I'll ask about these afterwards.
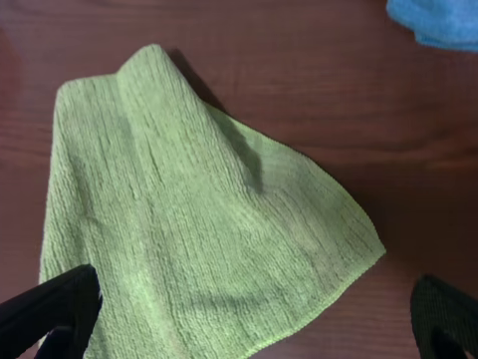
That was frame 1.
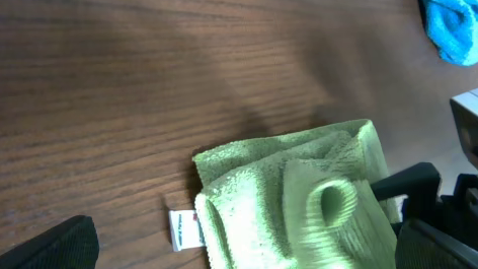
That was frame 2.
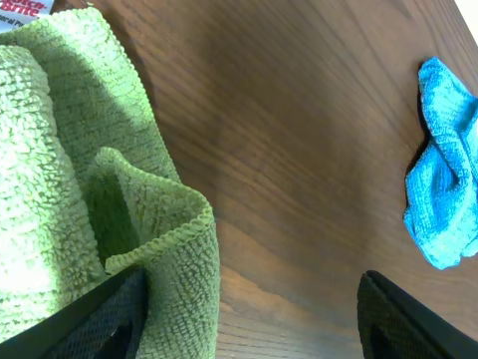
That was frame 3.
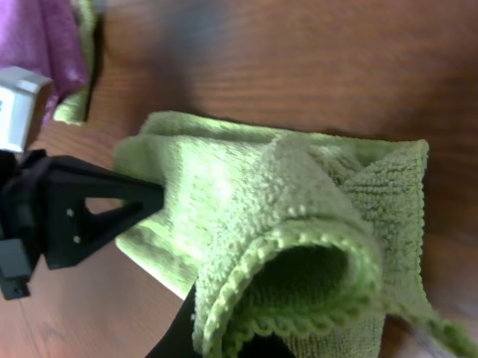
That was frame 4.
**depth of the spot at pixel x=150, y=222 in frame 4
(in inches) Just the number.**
9.3

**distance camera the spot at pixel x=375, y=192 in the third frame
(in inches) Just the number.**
11.2

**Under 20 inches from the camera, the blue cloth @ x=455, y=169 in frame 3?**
yes

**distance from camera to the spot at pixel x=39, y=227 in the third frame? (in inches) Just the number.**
4.6

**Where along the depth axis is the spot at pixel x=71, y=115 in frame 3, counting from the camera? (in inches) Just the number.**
5.7

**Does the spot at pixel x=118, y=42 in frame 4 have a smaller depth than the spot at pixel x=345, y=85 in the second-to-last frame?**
no

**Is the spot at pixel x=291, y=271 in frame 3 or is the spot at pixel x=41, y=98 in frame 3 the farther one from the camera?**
spot at pixel x=291, y=271 in frame 3

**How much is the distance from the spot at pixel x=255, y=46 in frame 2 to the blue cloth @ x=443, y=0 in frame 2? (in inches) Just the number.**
11.6

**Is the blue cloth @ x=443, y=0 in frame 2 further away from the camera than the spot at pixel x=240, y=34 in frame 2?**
yes

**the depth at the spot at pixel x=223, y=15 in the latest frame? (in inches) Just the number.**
8.4

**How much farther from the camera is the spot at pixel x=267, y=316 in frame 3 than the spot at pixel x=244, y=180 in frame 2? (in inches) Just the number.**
1.7

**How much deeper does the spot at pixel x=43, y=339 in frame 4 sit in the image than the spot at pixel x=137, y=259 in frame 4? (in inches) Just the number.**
8.2

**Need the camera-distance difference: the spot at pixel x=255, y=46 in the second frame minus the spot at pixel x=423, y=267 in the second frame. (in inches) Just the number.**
6.4

